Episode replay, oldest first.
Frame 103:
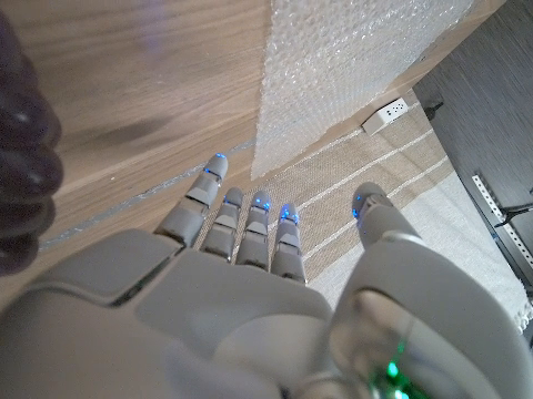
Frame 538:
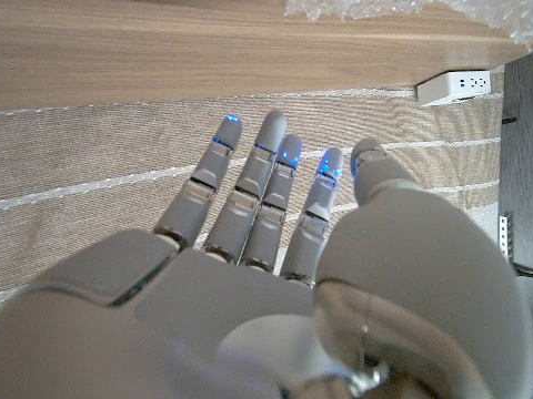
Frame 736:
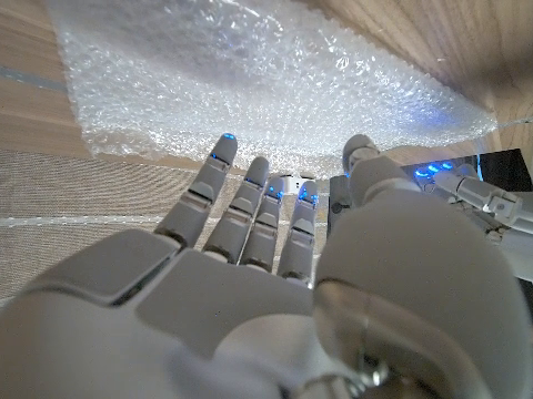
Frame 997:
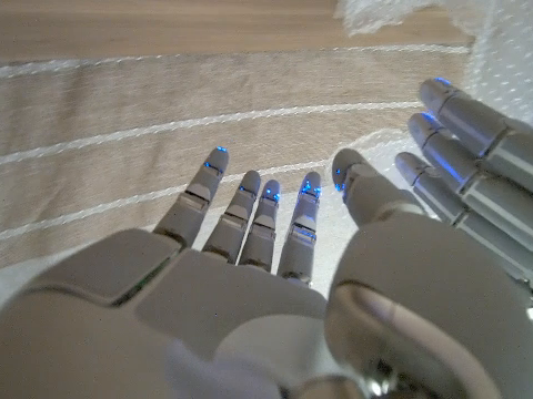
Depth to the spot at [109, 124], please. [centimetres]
41.9 cm
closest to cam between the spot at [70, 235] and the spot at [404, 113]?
The spot at [70, 235]
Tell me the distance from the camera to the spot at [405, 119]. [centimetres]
57.4 cm
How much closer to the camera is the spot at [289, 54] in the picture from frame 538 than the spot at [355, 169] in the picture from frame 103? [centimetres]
42.5 cm
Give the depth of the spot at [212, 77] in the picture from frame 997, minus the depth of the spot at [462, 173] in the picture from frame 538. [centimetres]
-17.9 cm
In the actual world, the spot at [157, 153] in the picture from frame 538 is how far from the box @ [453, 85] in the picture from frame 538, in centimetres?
57.3 cm
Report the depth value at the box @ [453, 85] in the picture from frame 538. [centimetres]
49.3 cm
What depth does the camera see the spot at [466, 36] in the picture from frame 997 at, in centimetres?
49.5 cm
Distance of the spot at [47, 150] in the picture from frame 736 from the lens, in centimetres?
37.6 cm
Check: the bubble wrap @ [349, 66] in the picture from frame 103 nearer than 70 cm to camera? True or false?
True
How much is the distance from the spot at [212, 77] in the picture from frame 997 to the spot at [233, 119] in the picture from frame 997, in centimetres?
7.2 cm
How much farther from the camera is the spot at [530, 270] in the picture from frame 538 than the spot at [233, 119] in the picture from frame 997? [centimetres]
87.3 cm
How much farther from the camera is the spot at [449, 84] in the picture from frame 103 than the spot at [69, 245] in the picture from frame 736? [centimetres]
122.3 cm
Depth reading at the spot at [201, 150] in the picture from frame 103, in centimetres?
27.8 cm
